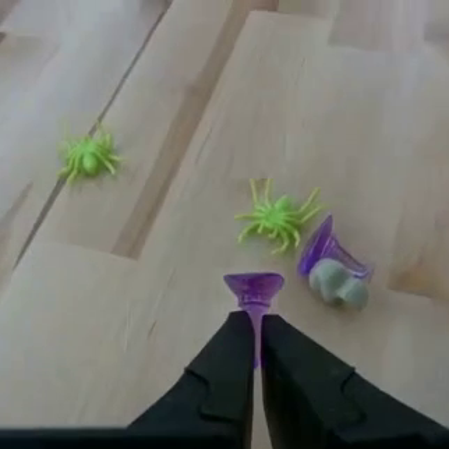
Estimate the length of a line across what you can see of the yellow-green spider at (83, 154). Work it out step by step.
Physical size ≈ 2.3 cm
Opposite edges: (60, 158), (113, 150)
Size in pixels = √((113 − 60)² + (158 − 150)²) = 54 px
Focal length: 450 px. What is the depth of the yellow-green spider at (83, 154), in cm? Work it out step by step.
Depth = focal length × physical size ÷ size in pixels = 450 × 2.3 ÷ 54 = 19.2 cm
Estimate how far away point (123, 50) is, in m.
0.225
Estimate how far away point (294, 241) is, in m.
0.162
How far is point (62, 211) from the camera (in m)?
0.178
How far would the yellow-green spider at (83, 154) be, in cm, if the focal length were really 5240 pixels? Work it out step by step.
Depth = focal length × physical size ÷ size in pixels = 5240 × 2.3 ÷ 54 = 223.2 cm
